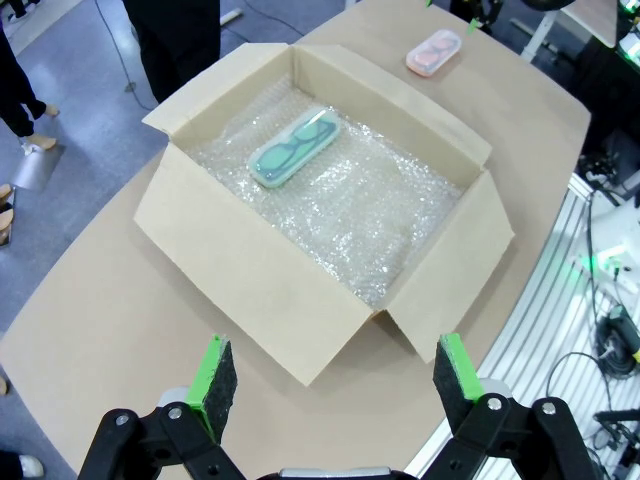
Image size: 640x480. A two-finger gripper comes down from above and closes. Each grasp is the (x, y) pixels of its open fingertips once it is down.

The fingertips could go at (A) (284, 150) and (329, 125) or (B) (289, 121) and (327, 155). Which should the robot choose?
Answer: B

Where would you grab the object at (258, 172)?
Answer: [[275, 131], [316, 164]]

